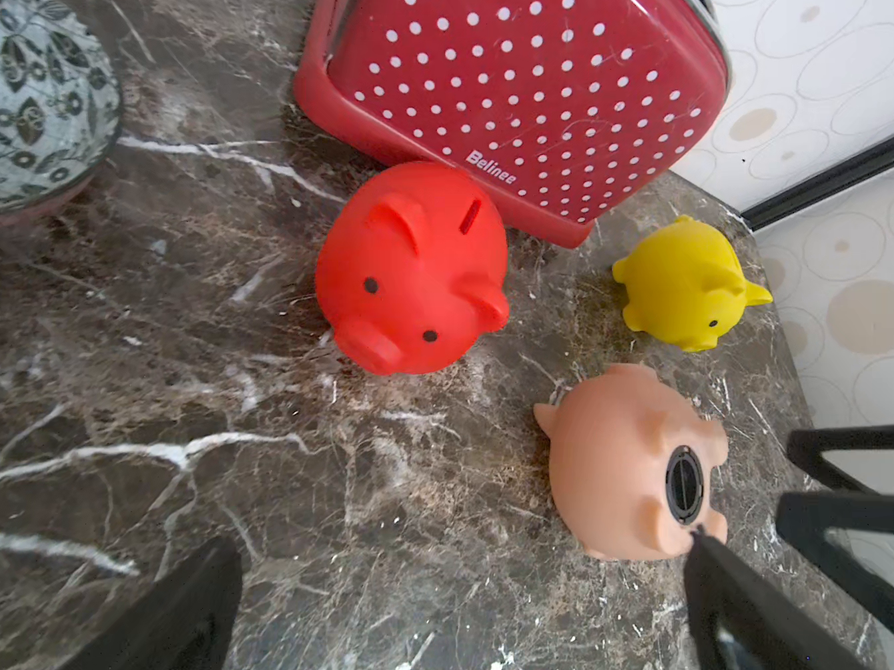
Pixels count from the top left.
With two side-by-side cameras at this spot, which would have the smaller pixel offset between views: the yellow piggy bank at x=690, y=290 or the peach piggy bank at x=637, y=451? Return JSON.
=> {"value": "the yellow piggy bank"}
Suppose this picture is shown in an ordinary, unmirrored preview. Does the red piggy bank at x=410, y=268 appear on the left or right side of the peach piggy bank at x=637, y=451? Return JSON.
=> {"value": "left"}
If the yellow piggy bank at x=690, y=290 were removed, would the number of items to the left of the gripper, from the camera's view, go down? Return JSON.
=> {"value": "no"}
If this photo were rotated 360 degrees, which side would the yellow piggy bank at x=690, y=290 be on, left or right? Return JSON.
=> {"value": "right"}
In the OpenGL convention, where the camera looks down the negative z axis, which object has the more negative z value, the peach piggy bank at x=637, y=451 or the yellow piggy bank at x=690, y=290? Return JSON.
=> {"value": "the yellow piggy bank"}
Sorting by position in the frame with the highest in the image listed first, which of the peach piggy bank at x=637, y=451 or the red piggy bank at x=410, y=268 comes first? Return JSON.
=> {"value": "the red piggy bank"}
